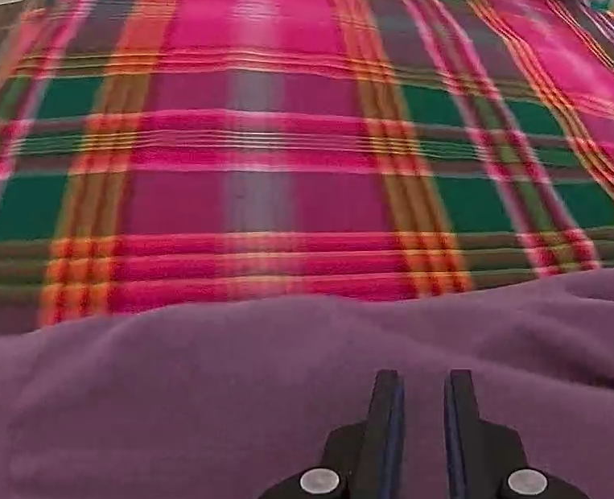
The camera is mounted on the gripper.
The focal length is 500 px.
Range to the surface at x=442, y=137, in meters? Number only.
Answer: 0.261
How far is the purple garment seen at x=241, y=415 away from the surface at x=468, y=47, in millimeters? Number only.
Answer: 322
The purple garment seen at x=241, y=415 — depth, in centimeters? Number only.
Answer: 12.7
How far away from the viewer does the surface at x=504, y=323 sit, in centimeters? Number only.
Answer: 15.5
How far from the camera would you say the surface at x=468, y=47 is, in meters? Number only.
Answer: 0.339
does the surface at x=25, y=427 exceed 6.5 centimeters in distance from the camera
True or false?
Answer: True.
